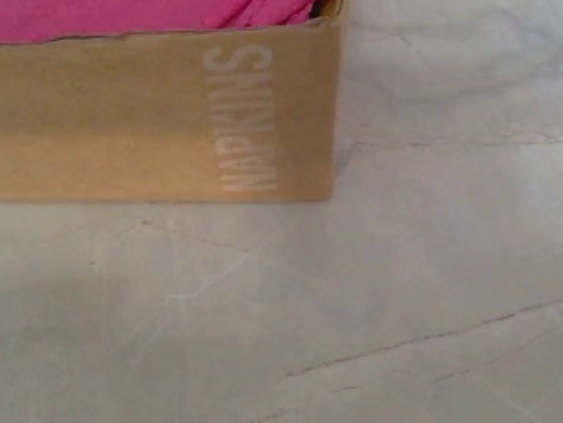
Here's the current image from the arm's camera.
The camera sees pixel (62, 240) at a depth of 6.4 in.
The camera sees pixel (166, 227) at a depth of 6.4 in.
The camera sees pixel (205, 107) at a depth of 5.2 in.
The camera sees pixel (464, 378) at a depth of 5.7 in.
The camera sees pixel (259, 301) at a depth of 6.1 in.
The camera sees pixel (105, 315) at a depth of 6.0 in.
